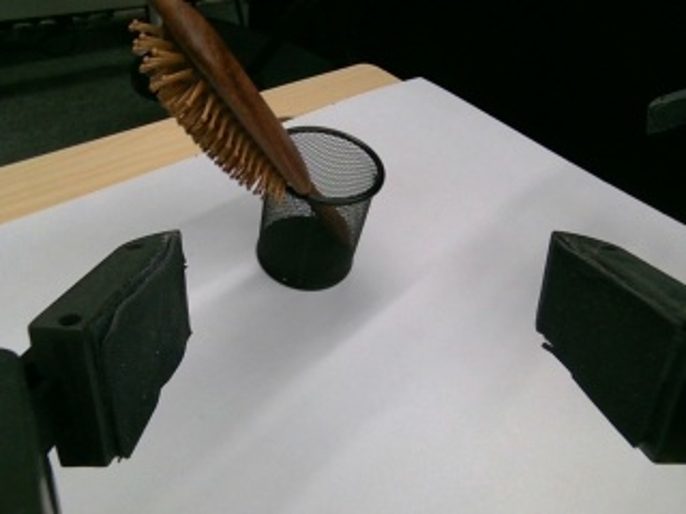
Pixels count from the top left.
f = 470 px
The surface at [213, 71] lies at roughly 20.0 cm from the camera.
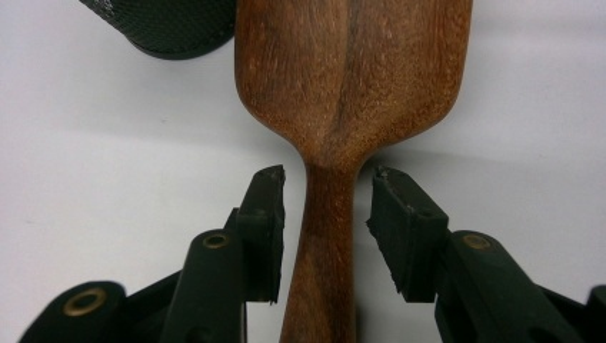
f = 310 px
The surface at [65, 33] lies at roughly 17.4 cm from the camera.
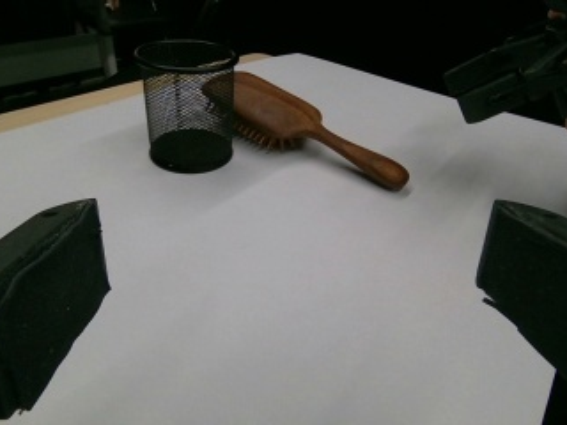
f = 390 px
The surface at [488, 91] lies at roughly 29.5 cm from the camera.
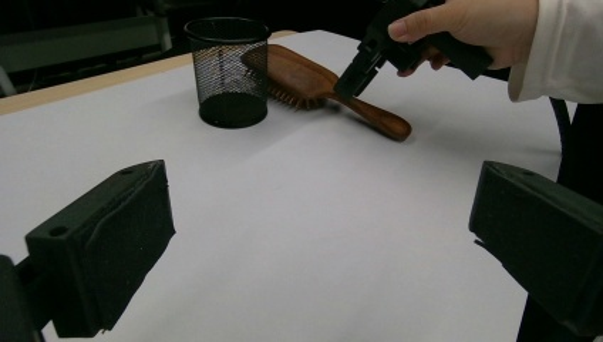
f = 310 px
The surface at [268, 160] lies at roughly 31.3 cm from the camera.
